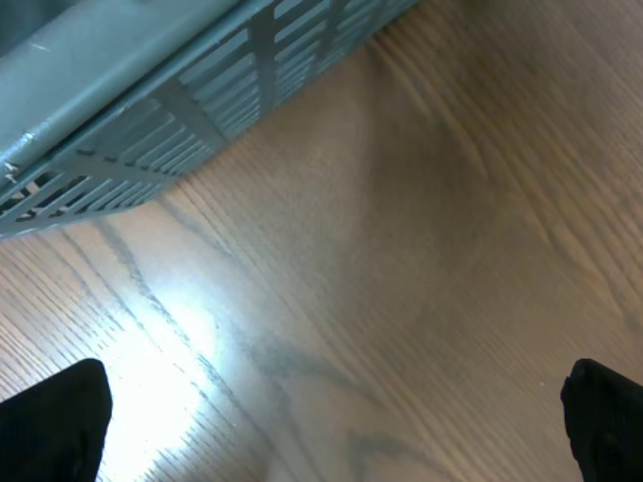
Q: What's the spacing between the jaw tips and the grey basket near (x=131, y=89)? Give it in cm. Reply in plain English.
A: The separation between the fingertips and the grey basket measures 9.2 cm.
